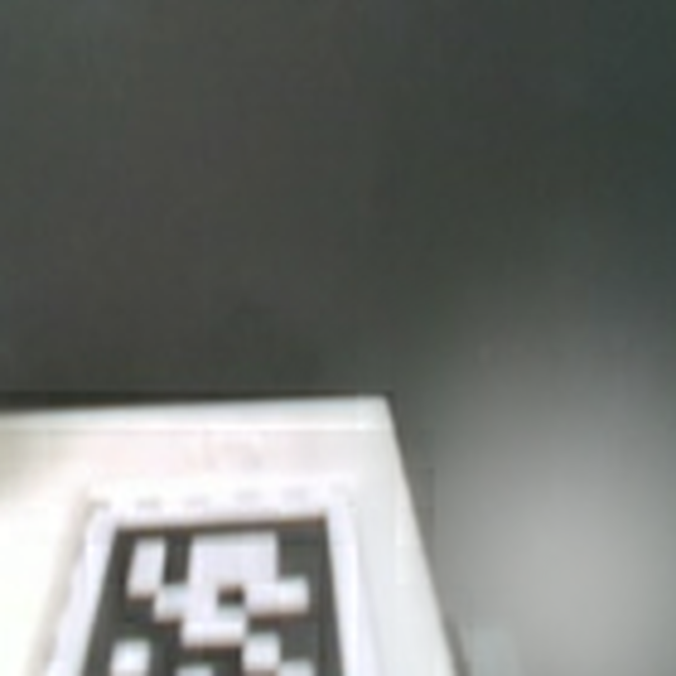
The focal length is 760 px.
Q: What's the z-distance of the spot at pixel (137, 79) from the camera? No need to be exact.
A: 9 cm
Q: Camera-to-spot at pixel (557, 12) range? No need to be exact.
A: 9 cm
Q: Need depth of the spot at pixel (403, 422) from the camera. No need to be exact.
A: 10 cm
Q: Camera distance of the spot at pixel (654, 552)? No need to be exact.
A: 10 cm
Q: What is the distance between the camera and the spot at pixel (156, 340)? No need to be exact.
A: 10 cm
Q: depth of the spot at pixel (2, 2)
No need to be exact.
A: 9 cm
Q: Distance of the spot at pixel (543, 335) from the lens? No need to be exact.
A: 10 cm
